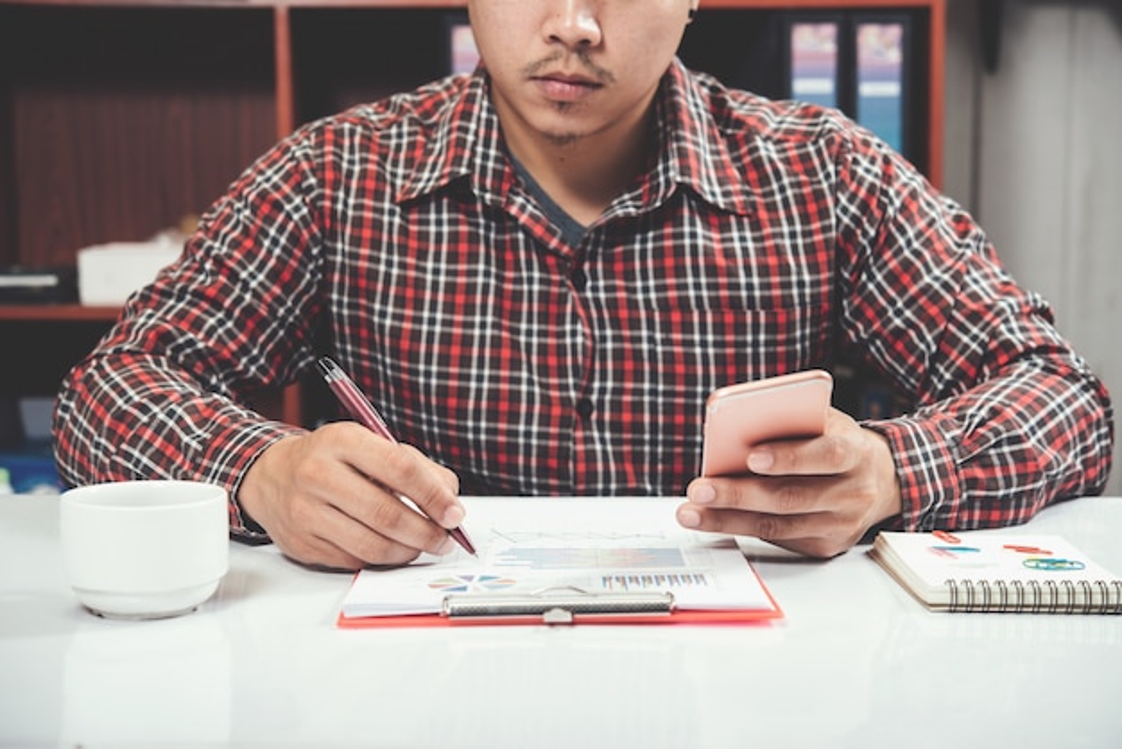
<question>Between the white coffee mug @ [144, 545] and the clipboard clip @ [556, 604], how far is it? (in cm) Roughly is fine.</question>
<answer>Approx. 20 cm.</answer>
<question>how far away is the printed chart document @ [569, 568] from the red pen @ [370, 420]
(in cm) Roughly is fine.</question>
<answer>Approx. 14 cm.</answer>
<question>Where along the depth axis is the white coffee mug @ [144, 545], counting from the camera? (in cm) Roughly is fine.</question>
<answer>Approx. 85 cm.</answer>
